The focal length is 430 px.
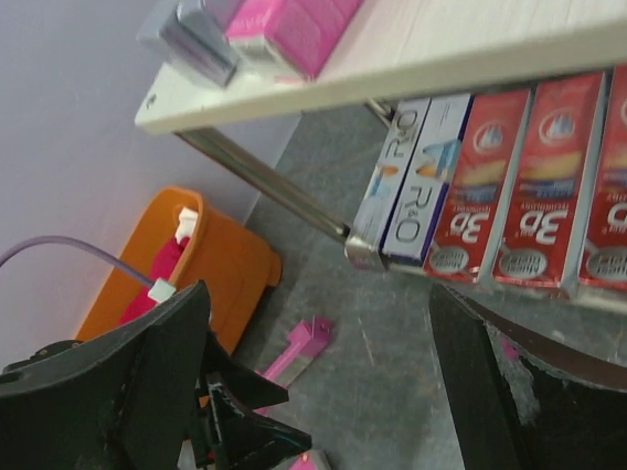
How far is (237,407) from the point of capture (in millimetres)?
369

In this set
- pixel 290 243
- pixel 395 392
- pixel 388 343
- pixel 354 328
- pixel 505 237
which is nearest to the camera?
pixel 505 237

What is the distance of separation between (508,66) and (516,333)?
0.088 meters

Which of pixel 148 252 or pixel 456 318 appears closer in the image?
pixel 456 318

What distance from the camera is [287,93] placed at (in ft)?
0.683

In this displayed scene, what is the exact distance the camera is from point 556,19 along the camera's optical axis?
0.118 metres

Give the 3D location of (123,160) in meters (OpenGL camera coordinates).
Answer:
(-0.327, 0.128, -0.748)

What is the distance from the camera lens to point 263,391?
0.471m

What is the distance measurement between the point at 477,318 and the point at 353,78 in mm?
112

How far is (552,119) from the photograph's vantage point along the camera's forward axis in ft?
1.226

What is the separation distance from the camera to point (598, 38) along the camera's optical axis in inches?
4.52

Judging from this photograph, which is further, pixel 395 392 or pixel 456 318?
pixel 395 392

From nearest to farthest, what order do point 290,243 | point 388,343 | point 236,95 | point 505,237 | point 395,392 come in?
point 236,95 → point 505,237 → point 395,392 → point 388,343 → point 290,243

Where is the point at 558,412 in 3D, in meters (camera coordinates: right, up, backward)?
(0.039, -0.029, -0.068)

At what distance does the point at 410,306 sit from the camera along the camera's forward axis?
0.515 meters

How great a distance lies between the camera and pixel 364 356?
52.7 centimetres

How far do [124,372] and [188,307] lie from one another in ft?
0.134

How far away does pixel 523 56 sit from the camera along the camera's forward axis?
13.1 cm

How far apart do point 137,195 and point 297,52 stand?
671 millimetres

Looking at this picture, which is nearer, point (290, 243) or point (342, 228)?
point (342, 228)

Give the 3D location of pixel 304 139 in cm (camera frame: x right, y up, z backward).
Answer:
(-1.7, 18.0, -81.4)

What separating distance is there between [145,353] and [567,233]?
331 mm

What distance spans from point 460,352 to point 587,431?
0.056m
